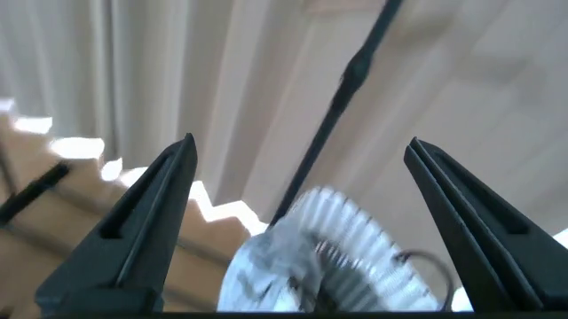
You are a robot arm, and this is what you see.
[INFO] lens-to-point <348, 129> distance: 32.3 inches
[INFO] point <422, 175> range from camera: 6.7 inches
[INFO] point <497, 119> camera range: 29.9 inches
